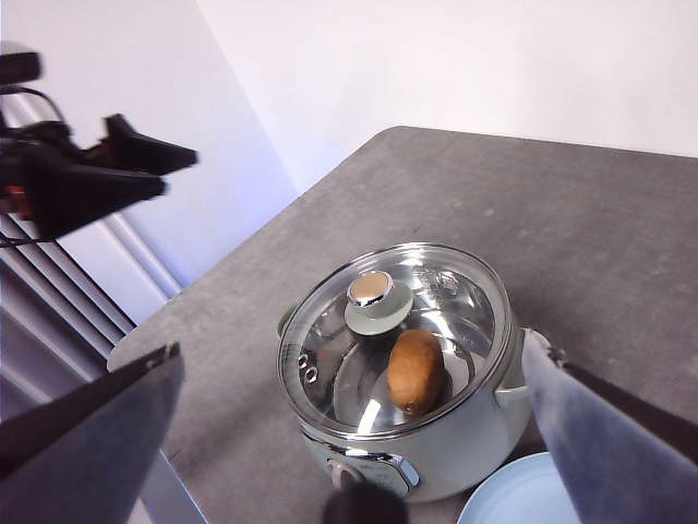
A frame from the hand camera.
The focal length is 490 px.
the lid at pixel column 432, row 288 lateral offset from jaws: Right by 0.086 metres.
the plate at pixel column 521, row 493 lateral offset from jaws: Right by 0.150 metres.
the potato lateral offset from jaws: Right by 0.058 metres.
